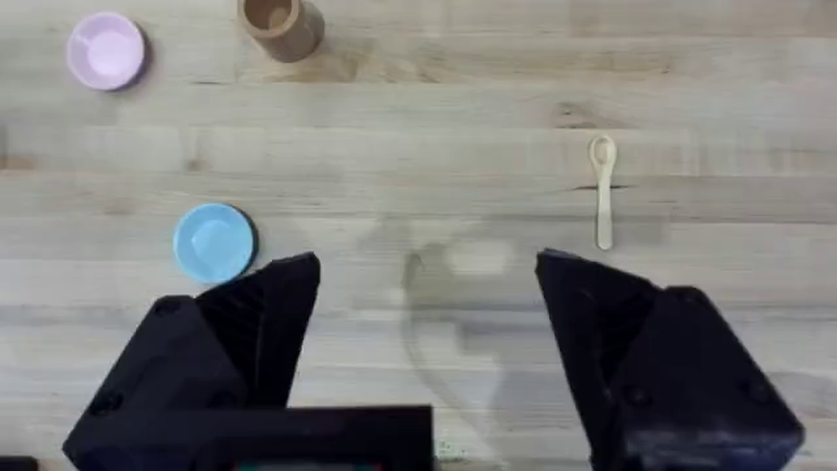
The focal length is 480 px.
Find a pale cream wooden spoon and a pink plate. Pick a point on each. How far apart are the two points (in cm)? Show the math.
Pale cream wooden spoon: pixel (603, 145), depth ≈ 46.8 cm
Pink plate: pixel (106, 46), depth ≈ 48.7 cm
Offset in the image plane ≈ 51.0 cm
Depth offset = 48.7 - 46.8 = 1.9 cm
Total distance = sqrt(offset in the image plane^2 + depth offset^2) = sqrt(51.0^2 + 1.9^2) = 51.0 cm
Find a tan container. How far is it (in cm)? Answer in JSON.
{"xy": [283, 21], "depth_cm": 45.9}
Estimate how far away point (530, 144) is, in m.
0.471
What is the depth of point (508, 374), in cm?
46.3
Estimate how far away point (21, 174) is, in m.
0.489
